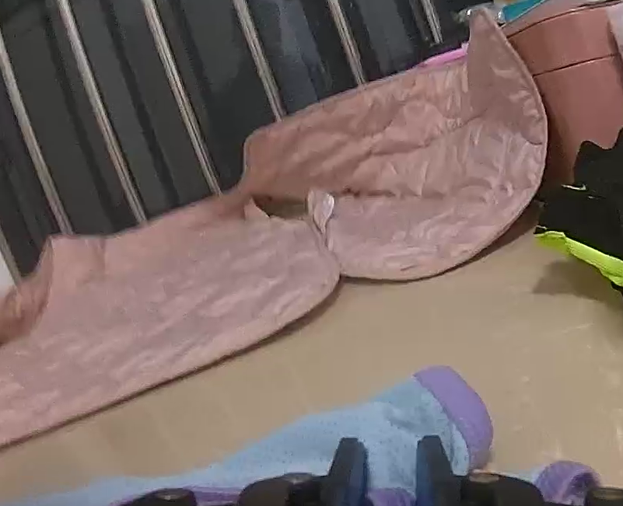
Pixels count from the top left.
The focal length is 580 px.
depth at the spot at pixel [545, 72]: 13 in
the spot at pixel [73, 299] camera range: 31 in
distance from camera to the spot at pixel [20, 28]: 36 in
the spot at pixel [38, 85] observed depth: 36 in
